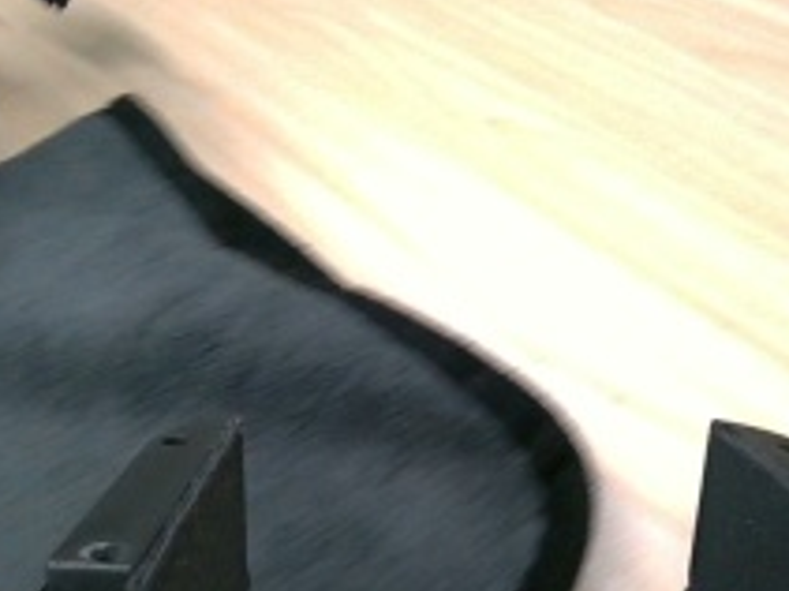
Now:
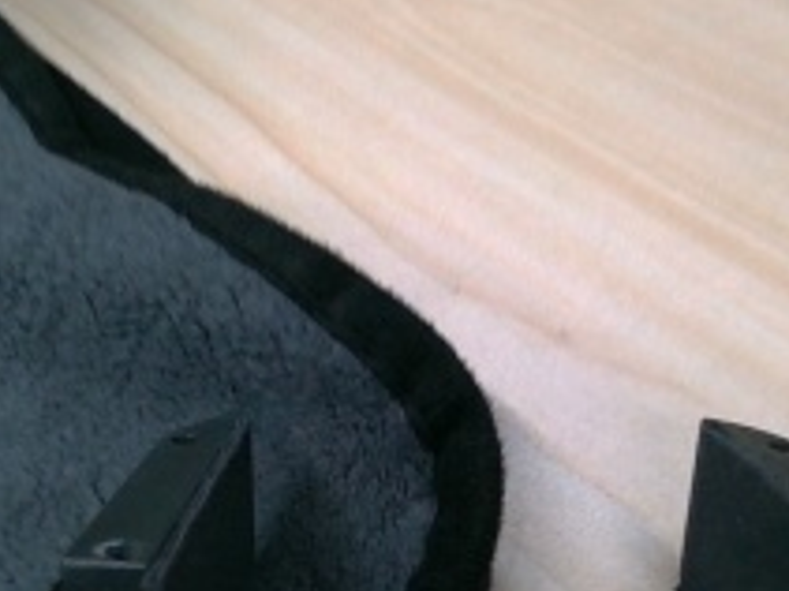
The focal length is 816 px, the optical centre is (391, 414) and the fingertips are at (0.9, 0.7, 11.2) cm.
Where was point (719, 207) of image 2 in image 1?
[738, 302]
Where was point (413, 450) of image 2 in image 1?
[531, 482]
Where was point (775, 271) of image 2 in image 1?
[782, 353]
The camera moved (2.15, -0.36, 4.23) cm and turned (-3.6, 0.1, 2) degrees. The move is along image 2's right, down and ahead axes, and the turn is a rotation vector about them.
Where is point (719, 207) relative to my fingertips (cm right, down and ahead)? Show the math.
In image 1: (738, 302)
Lens distortion: small
With the camera's turn undone = (738, 302) rotated by (3.6, -0.1, -2) degrees = (735, 237)
Disparity in y = 237 - 207 = 30 px
Pixels from centre = 237 - 414 = -177 px
Depth = (focal length * move down - pixels from centre * move ahead) / disparity = (816 * (-0.36) - (-177) * 4.23) / 30 = (-293.76 - (-748.71)) / 30 = 454.95 / 30 = 15.2 cm
Right of the camera = (x - centre x) * depth / focal length = (719 - 391) * 15.2 / 816 = 6.1 cm
Down from the camera = (y - centre y) * depth / focal length = (207 - 414) * 15.2 / 816 = -3.9 cm
Offset = (right, down, depth) - fingertips = (6.1, -3.9, 15.2) - (0.9, 0.7, 11.2) = (5.2, -4.6, 4.0) cm
Would the fingertips close on that exact spot? no
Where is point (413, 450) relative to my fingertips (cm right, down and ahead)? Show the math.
In image 1: (531, 482)
Lens distortion: small
With the camera's turn undone = (531, 482) rotated by (3.6, -0.1, -2) degrees = (530, 426)
Disparity in x = 530 - 413 = 117 px
Pixels from centre = 530 - 391 = 139 px
Depth = (focal length * move right - pixels from centre * move ahead) / disparity = (816 * 2.15 - 139 * 4.23) / 117 = (1754.4 - 587.97) / 117 = 1166.43 / 117 = 10.0 cm
Right of the camera = (x - centre x) * depth / focal length = (413 - 391) * 10.0 / 816 = 0.3 cm
Down from the camera = (y - centre y) * depth / focal length = (450 - 414) * 10.0 / 816 = 0.4 cm
Offset = (right, down, depth) - fingertips = (0.3, 0.4, 10.0) - (0.9, 0.7, 11.2) = (-0.6, -0.3, -1.2) cm
Would the fingertips close on that exact spot? yes
